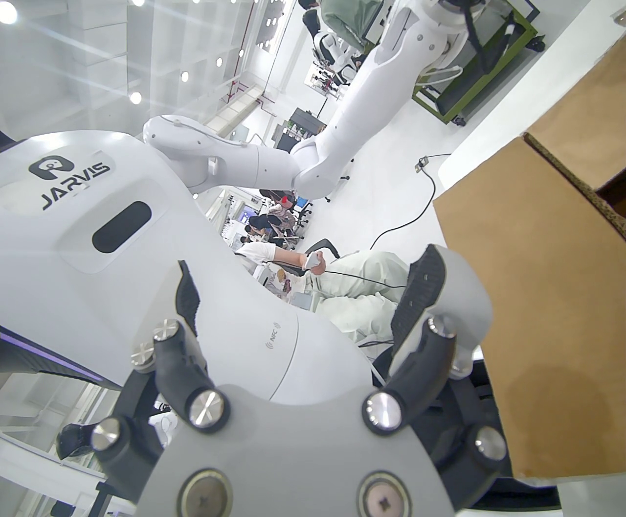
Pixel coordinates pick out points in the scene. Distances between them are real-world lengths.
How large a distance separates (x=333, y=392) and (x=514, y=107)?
0.672 metres

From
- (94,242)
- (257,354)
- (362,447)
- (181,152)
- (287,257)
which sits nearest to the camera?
(362,447)

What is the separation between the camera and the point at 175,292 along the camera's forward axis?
0.318 ft

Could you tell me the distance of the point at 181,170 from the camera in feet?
1.348

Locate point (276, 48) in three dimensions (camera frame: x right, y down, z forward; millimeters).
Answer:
(-575, -4372, 4742)

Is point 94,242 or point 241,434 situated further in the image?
point 94,242

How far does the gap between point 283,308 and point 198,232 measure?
18.2 centimetres

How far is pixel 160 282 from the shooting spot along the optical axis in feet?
0.817

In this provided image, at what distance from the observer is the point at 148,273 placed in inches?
9.49

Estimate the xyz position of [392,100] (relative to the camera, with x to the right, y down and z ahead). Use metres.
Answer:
(0.126, -0.213, 0.315)

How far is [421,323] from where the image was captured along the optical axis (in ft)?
0.252

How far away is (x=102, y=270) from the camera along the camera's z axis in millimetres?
208

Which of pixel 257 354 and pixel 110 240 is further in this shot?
pixel 257 354

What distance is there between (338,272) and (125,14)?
12.494 ft

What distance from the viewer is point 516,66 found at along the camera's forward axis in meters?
1.254

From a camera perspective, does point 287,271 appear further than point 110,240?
Yes

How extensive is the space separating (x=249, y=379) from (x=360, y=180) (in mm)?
3101

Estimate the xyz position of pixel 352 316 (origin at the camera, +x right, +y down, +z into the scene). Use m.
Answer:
(0.192, 0.255, 0.914)

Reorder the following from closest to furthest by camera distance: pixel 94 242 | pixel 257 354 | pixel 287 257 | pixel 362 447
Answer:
pixel 362 447 < pixel 94 242 < pixel 257 354 < pixel 287 257

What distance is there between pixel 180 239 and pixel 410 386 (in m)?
0.284

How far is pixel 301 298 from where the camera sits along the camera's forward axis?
1129 millimetres

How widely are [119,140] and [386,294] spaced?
0.947 metres

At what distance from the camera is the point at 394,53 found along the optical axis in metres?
0.287
